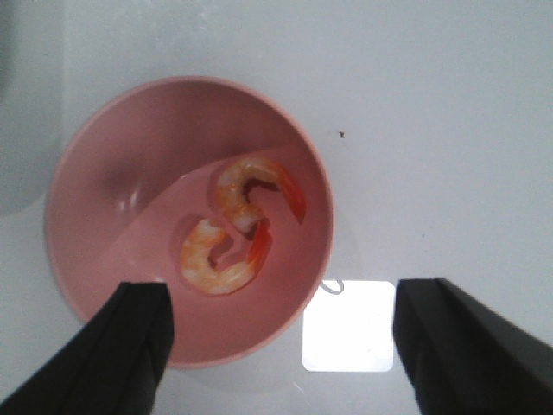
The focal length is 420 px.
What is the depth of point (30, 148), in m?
0.26
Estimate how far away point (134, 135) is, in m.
0.22
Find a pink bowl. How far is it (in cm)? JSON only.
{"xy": [131, 189], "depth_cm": 24.1}
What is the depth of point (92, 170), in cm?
21.5
